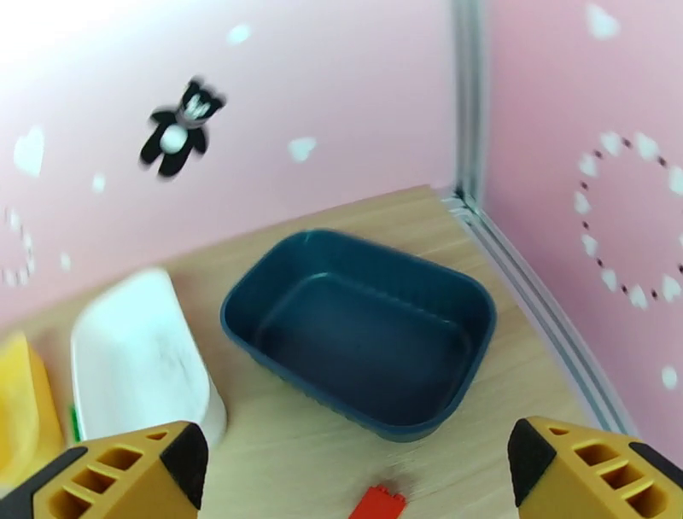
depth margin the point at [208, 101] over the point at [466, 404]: 4 inches.
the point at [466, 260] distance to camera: 17 inches.
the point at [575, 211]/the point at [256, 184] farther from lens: The point at [256, 184].
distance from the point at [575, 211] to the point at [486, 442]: 10 inches.
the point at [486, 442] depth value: 11 inches.
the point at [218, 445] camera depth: 12 inches.
